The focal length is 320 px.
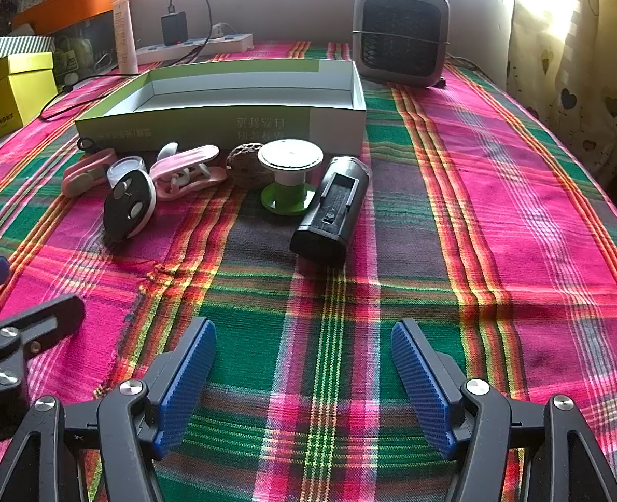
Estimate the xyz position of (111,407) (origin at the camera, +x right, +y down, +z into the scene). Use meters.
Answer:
(-0.049, 0.039, 0.061)

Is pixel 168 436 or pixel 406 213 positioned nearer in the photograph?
pixel 168 436

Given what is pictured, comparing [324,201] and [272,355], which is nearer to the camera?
[272,355]

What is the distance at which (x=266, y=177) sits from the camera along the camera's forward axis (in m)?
0.18

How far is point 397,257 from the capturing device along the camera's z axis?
156 millimetres

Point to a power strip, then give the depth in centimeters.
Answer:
(194,43), 47.4 centimeters

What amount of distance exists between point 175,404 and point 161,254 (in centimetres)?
9.9

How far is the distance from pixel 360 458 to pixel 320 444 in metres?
0.01

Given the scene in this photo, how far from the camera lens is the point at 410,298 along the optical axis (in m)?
0.14

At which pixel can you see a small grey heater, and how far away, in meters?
(400, 35), 0.305 meters

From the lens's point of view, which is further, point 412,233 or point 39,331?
point 412,233

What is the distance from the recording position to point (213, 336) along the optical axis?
117mm

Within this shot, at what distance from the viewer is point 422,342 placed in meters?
0.10

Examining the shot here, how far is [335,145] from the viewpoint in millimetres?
214

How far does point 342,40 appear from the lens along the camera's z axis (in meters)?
0.60

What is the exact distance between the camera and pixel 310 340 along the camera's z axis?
124 millimetres

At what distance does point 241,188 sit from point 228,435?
14.2 centimetres

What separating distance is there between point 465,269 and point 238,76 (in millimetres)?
302

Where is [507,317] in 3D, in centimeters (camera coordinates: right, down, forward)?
(9.5, 3.2, 12.9)
